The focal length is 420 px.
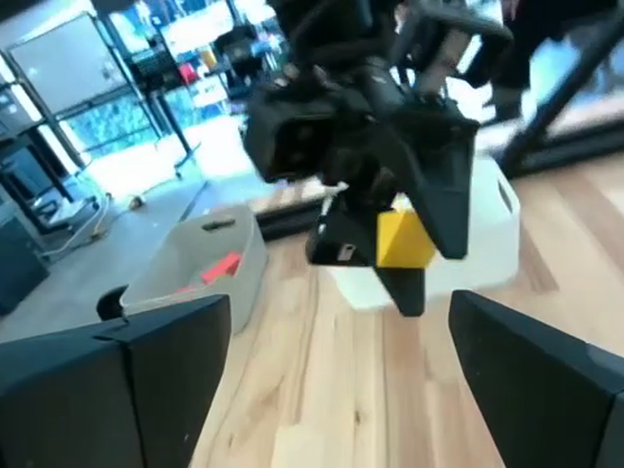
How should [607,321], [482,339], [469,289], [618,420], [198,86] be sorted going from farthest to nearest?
1. [198,86]
2. [469,289]
3. [607,321]
4. [482,339]
5. [618,420]

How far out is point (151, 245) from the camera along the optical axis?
3.112m

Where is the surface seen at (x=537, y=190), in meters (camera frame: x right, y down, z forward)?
(0.286, -0.055, 0.540)

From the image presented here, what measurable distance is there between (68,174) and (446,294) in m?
5.219

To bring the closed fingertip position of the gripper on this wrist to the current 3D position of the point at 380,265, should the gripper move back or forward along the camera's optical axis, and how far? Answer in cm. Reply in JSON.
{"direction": "forward", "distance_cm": 13.5}

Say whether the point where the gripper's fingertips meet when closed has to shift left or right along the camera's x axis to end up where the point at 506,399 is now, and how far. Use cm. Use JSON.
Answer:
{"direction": "right", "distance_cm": 3.1}

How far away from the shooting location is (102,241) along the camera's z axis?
3.581 metres

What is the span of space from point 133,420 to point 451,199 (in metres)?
0.184

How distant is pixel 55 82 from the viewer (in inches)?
181.06

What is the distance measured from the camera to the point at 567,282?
40.3 cm

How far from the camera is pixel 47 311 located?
9.177 feet

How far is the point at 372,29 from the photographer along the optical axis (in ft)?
0.877

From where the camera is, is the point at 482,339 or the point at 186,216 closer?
the point at 482,339

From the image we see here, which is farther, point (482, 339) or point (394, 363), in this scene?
point (394, 363)

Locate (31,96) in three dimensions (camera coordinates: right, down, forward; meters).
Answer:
(-3.147, -1.540, 4.603)

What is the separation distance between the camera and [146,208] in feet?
12.628

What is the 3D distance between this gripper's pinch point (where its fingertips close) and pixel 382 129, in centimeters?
13.0

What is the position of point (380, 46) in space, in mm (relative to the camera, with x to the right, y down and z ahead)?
(43, -118, 267)

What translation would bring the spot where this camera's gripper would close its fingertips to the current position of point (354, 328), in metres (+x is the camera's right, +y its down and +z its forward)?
(0.038, 0.080, 0.340)

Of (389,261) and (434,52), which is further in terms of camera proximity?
(389,261)

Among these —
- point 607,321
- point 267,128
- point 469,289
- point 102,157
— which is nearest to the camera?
point 267,128

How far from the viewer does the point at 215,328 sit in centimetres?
9.3

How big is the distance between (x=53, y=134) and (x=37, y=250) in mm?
1867

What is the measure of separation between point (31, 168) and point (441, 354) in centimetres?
488.0

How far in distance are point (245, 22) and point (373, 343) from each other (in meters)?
4.099

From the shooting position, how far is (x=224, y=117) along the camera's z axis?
15.021 feet

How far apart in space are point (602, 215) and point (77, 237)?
4032 millimetres
